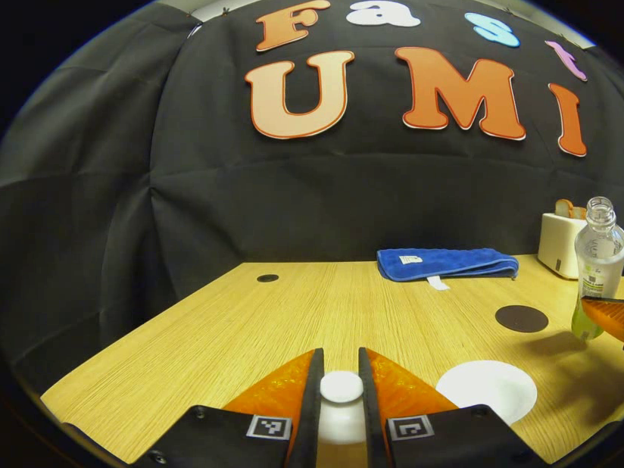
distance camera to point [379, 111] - 0.538 metres
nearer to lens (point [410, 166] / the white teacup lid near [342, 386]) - the white teacup lid near [342, 386]
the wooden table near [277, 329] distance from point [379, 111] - 0.604 metres
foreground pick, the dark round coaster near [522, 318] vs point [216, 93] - the dark round coaster near [522, 318]
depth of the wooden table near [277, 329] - 0.345 metres
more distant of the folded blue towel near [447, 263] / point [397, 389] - the folded blue towel near [447, 263]
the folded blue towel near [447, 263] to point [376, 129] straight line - 0.427 metres
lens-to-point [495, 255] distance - 0.487 metres
